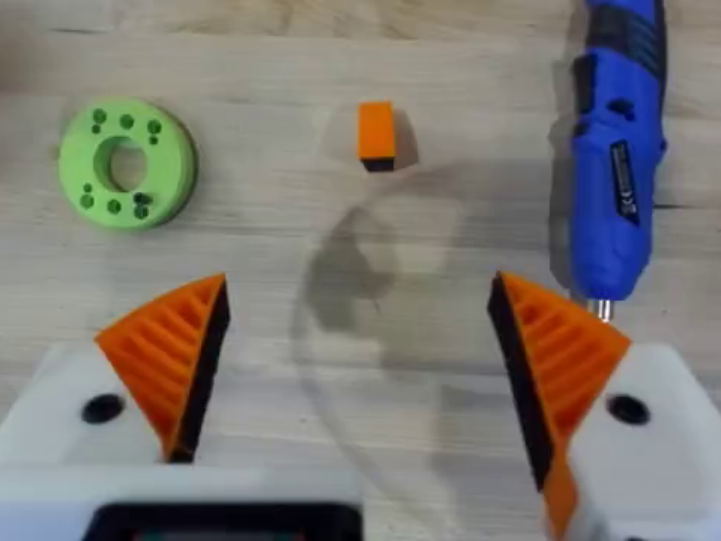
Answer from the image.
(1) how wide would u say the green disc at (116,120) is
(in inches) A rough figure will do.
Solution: 4in
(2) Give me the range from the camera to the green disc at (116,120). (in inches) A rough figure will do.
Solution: 14in
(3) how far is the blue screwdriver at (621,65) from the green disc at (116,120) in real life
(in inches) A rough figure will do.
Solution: 13in
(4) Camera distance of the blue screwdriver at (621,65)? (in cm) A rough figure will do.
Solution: 33cm
